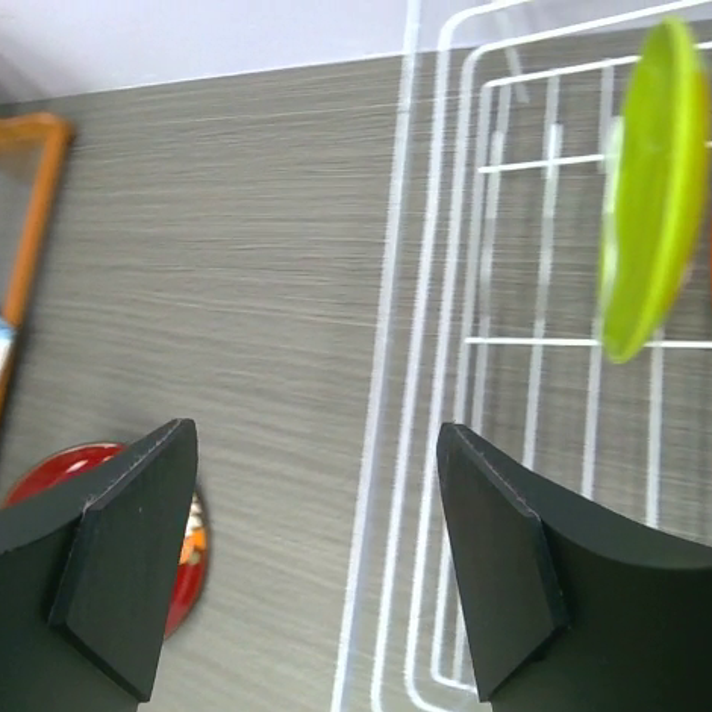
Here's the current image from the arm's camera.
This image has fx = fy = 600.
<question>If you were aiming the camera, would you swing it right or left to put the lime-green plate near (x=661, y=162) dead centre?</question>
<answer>right</answer>
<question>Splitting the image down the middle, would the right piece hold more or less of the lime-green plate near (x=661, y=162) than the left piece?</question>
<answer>more</answer>
